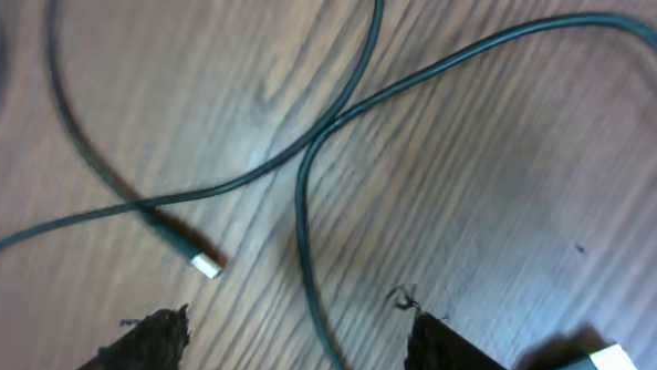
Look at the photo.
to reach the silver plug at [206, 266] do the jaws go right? no
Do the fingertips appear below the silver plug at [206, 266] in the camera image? yes
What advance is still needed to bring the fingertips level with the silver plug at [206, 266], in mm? approx. 65 mm
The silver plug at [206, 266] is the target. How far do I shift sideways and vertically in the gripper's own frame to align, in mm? left by 43 mm, then down by 26 mm
